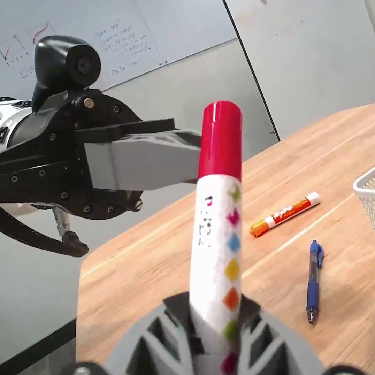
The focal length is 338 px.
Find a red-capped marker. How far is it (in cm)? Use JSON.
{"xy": [217, 224], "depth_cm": 11.5}
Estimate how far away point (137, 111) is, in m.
2.02
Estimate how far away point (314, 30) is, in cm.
219.8
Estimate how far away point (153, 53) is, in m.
2.01
